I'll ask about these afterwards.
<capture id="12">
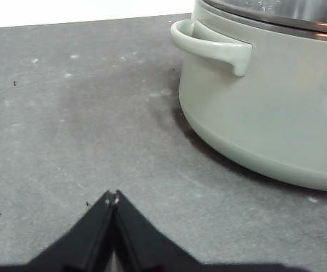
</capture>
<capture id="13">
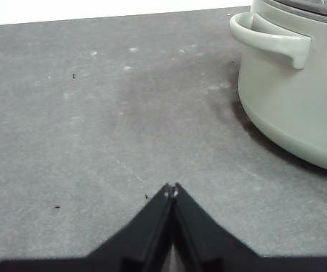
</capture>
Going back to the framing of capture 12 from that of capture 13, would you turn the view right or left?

Right

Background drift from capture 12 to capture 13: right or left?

Right

